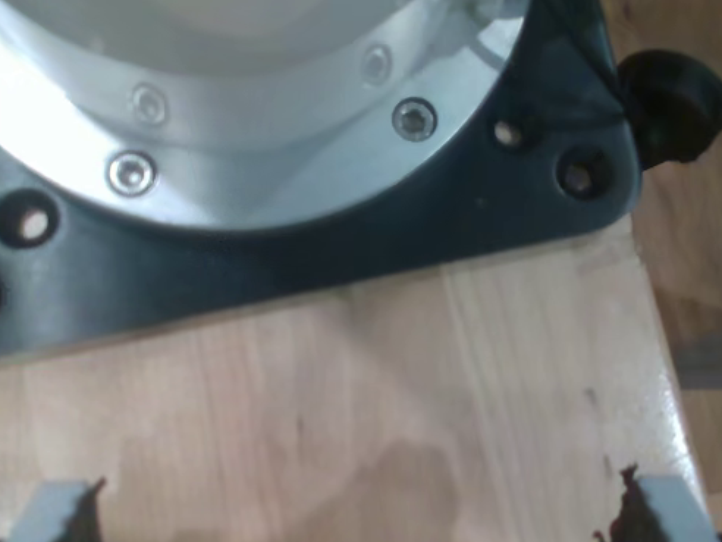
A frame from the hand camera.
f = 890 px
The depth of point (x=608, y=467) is 18.1 cm.
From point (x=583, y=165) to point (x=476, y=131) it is 2.4 cm.
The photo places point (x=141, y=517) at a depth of 17.4 cm.
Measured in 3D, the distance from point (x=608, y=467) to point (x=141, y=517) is 9.3 cm.
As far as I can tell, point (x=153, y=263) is 17.5 cm from the camera.
